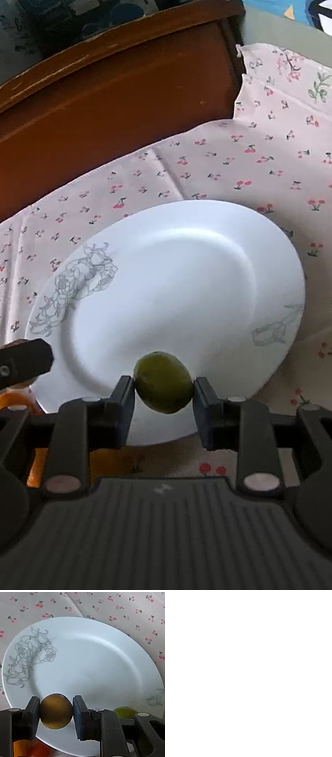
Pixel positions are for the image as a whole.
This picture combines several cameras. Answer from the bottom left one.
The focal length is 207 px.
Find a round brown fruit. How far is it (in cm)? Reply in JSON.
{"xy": [56, 711], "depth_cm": 13.4}
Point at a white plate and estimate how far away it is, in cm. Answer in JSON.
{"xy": [93, 664], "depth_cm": 26.0}
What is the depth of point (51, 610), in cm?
32.6
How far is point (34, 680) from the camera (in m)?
0.225
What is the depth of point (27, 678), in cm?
22.0
